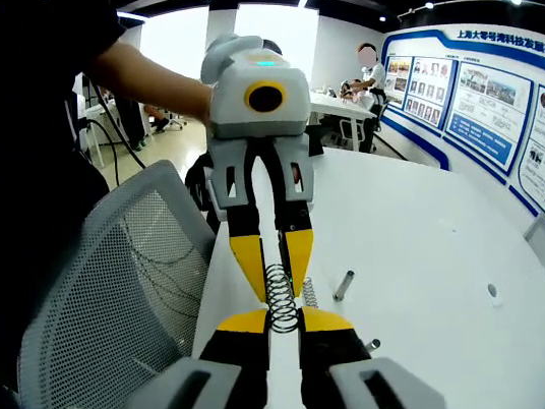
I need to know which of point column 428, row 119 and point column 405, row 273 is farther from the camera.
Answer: Point column 428, row 119.
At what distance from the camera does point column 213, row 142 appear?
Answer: Roughly 0.166 meters.
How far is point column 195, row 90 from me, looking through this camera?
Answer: Approximately 0.226 meters.
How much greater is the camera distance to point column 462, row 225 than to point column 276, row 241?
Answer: 0.080 meters more distance.
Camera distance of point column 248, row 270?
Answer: That's 0.142 meters.
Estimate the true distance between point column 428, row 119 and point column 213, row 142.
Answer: About 3.410 meters, straight-line.
